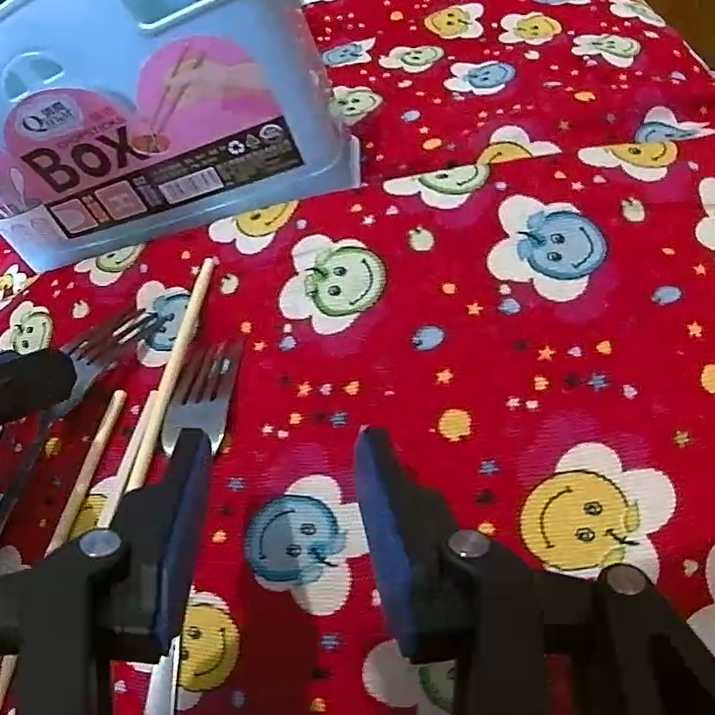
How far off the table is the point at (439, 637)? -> It's 1.9 inches up.
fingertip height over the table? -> The tips are 0.8 inches up.
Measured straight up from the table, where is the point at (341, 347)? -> Its height is 0.0 inches.
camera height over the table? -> The camera is at 5.1 inches.
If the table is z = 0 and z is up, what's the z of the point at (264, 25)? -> It's 3.0 inches up.
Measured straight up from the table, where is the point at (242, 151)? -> It's 1.3 inches up.
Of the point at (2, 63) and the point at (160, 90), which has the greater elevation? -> It's the point at (2, 63).
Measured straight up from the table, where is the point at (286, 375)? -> It's 0.0 inches up.
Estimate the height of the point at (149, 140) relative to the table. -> It's 2.2 inches up.
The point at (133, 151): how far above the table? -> Its height is 2.1 inches.
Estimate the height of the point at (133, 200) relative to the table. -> Its height is 1.2 inches.
